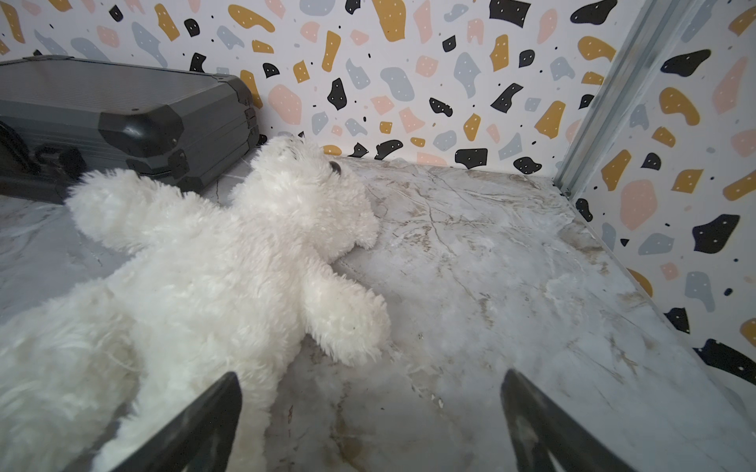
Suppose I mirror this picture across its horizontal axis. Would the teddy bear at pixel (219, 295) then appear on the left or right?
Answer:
Left.
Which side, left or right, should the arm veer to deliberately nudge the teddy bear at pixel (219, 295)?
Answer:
Left.
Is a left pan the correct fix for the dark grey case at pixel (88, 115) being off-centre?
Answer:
Yes.
